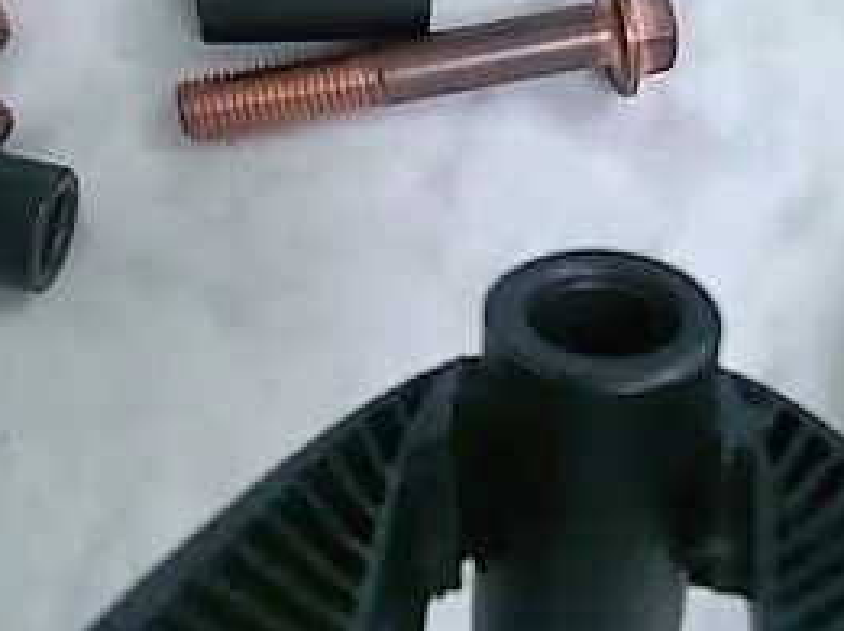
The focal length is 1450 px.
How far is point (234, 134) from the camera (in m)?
0.21
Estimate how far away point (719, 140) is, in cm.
22.4
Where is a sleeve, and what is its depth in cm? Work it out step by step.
Pixel: (593, 538)
Edge pixels: (464, 482), (722, 482)
Span in pixels = 722 − 464 = 258 px
Real span ≈ 2.2 cm
Depth = focal length × real span ÷ span in pixels = 1450 × 2.2 ÷ 258 = 12.4 cm
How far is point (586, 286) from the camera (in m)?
0.13
